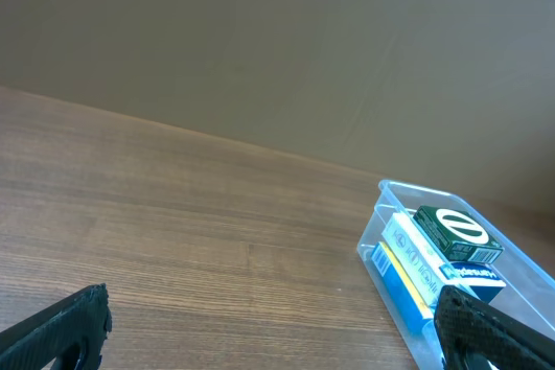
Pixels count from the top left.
- The container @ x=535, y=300, left or right of the fingertips, and how much?
- Close to 252mm to the right.
